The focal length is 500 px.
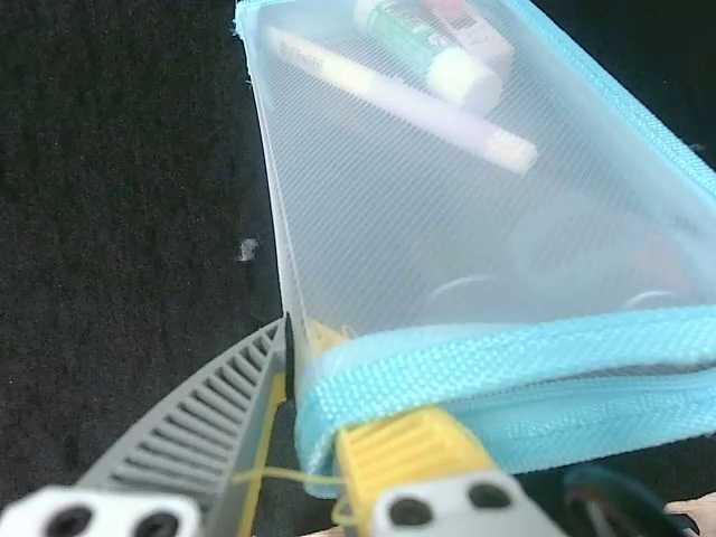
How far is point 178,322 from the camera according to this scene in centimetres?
28.2

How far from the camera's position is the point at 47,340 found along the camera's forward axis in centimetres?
28.8

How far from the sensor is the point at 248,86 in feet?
0.92

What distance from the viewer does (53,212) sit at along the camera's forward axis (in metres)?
0.29

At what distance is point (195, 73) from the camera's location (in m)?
0.28

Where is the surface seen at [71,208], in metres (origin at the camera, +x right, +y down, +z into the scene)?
(-0.161, -0.037, 0.285)

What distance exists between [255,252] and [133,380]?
100 millimetres

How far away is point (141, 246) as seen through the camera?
0.28m

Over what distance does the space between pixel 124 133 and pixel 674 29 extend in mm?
301

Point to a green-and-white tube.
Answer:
[431,50]

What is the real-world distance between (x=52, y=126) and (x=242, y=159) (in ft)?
0.36

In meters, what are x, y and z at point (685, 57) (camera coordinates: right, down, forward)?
(0.173, -0.114, 0.265)

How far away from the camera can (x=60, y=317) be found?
0.942 feet

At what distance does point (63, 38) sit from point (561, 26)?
275mm

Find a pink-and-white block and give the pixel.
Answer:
(476, 28)

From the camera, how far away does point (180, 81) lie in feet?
0.92

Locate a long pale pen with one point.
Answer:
[414, 105]
